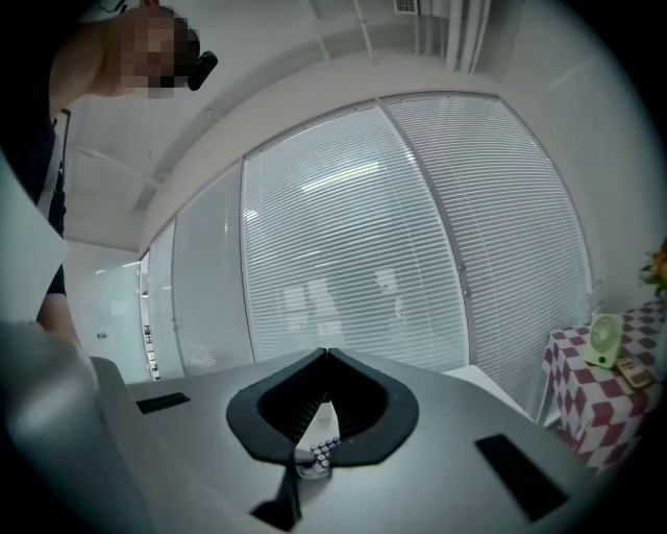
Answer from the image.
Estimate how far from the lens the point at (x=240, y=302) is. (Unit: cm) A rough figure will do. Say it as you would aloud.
eighty-one centimetres
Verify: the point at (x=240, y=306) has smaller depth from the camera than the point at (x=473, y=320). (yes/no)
no
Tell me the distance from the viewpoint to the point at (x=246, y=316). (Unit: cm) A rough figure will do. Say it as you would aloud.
seventy-nine centimetres
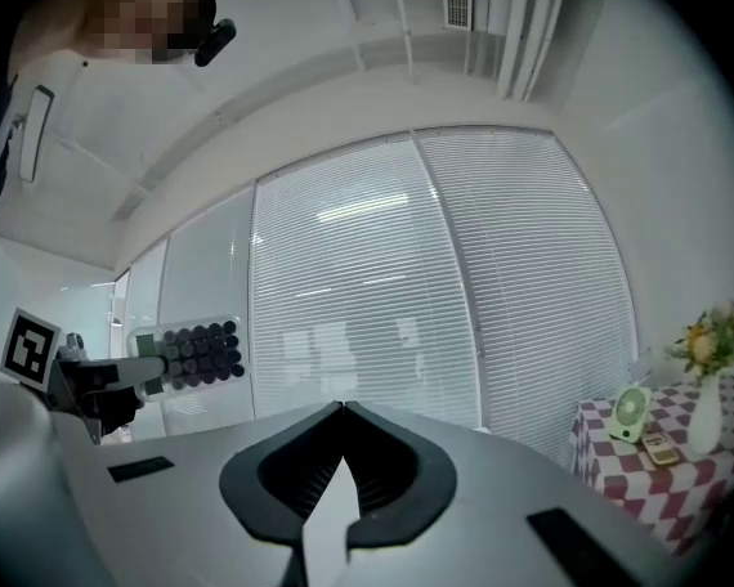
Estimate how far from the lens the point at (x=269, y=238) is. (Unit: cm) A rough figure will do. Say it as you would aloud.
ninety-seven centimetres
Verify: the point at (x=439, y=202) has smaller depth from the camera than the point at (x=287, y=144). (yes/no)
yes
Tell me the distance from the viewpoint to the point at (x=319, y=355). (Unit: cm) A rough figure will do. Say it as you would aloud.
eighty centimetres
